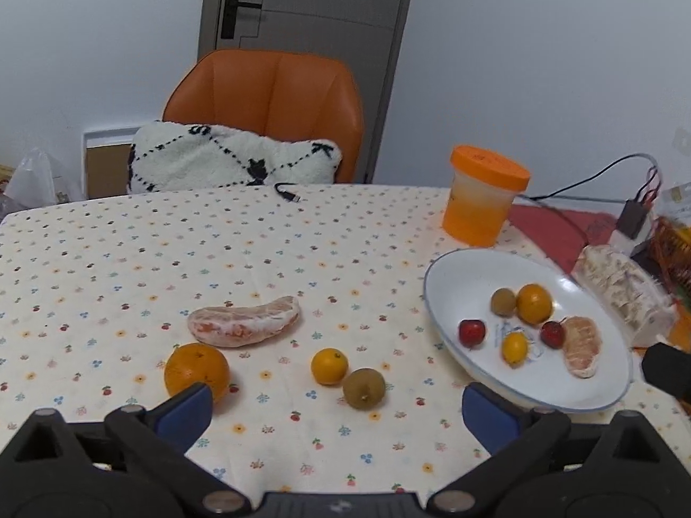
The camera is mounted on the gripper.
Q: In an unmirrored copy of the camera image, which side of the large orange located at (191, 363) would the kiwi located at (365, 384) appear on: right or left?
A: right
Q: If the large orange located at (191, 363) and the kiwi swapped places, on which side of the kiwi would the large orange located at (191, 363) then be in the image, left or right?
A: right
Q: Is the strip of image to the left of the orange-lidded tub located at (489, 182) narrower than the strip to its right?
A: no
Q: With the camera held level facing north, which way from centre lies the orange-lidded tub located at (489, 182), west or east?
A: east
